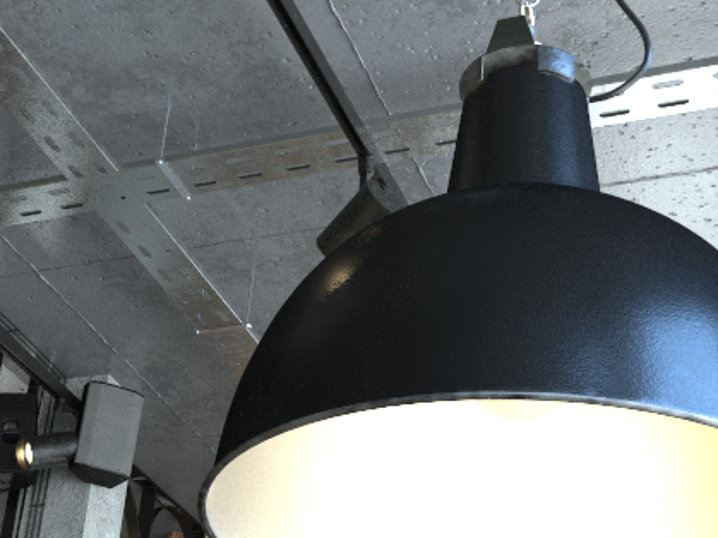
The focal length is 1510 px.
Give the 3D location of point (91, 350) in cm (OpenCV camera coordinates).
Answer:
(-74, 23, 415)

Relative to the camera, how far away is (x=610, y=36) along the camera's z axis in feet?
9.66

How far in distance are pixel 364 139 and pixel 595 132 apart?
52cm

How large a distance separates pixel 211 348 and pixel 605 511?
2.69m

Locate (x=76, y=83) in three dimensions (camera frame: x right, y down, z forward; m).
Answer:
(-0.59, -0.39, 3.14)

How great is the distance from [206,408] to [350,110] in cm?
172

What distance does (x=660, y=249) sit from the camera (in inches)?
45.5

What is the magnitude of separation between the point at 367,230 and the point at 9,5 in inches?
74.8

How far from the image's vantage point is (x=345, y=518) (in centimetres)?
147

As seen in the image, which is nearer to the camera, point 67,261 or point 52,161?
point 52,161

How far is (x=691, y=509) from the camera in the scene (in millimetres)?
1443

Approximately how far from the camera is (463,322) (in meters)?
1.08

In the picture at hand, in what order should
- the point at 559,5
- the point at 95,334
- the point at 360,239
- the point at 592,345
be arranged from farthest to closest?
the point at 95,334
the point at 559,5
the point at 360,239
the point at 592,345

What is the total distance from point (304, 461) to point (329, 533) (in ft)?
0.25

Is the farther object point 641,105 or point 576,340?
point 641,105

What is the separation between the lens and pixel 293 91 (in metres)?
3.13

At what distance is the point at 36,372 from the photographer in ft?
12.9

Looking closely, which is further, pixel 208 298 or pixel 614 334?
pixel 208 298

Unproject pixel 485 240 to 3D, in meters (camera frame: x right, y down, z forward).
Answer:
(0.09, -0.02, 1.14)

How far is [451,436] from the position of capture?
152 cm

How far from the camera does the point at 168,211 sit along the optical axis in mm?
3535

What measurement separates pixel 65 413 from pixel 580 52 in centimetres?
196

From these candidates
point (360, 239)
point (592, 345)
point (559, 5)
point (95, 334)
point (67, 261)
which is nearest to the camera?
point (592, 345)
